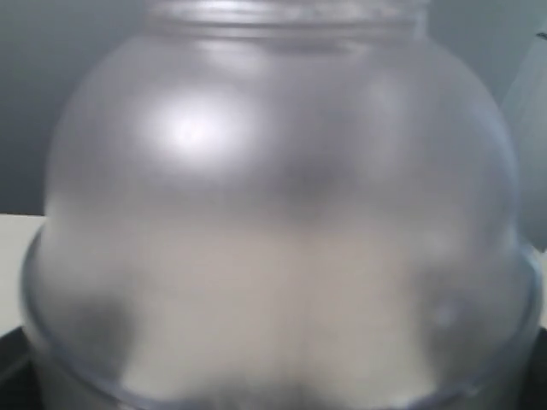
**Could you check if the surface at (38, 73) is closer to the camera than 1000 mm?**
yes

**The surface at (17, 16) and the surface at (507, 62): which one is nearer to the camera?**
The closer one is the surface at (17, 16).

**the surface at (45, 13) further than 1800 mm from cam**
no

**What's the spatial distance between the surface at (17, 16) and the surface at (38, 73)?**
My estimate is 97 mm.

